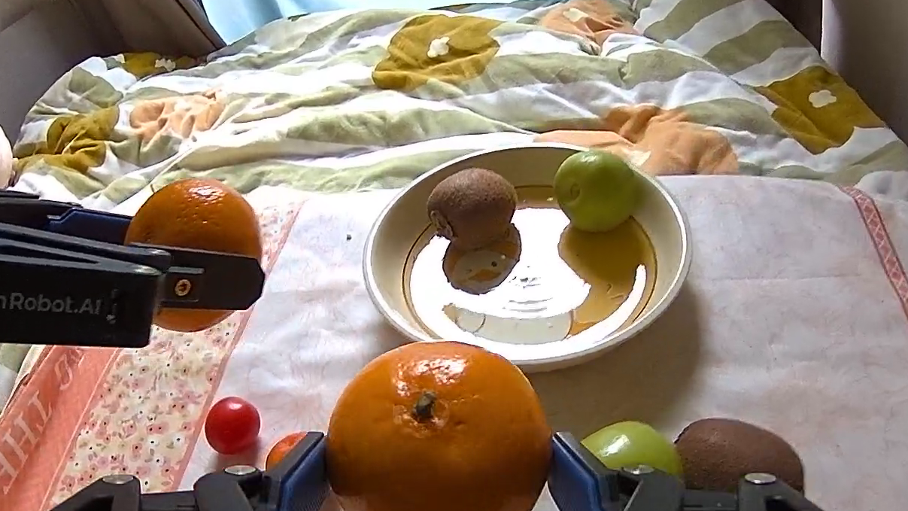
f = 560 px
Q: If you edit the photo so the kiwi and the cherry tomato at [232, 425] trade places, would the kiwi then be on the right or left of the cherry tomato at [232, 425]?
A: left
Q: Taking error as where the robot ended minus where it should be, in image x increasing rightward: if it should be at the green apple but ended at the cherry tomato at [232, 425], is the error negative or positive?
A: negative
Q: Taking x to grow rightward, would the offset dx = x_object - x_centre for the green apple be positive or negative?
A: positive
